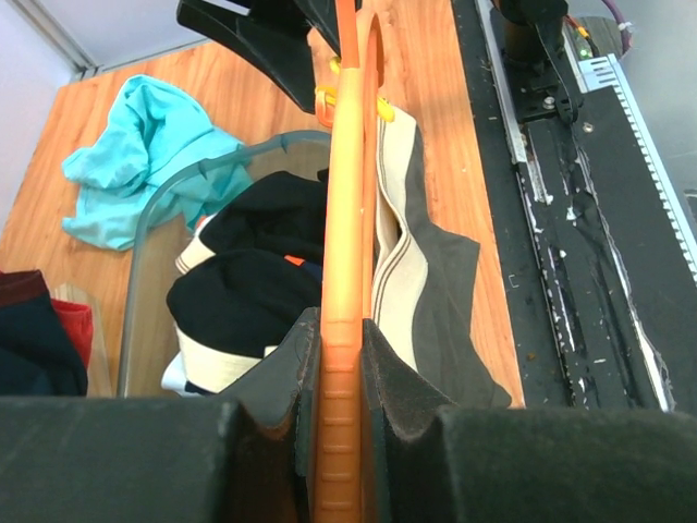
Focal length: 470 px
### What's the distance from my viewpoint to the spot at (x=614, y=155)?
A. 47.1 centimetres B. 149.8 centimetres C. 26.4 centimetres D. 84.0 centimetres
A

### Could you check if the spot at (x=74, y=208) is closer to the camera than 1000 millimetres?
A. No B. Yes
B

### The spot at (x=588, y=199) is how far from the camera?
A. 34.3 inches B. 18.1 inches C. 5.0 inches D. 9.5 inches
B

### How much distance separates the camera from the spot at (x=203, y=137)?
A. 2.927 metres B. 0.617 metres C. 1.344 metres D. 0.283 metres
B

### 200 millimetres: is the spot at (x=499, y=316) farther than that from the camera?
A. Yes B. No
A

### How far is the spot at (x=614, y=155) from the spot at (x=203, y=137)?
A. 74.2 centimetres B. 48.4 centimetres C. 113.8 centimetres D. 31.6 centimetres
B

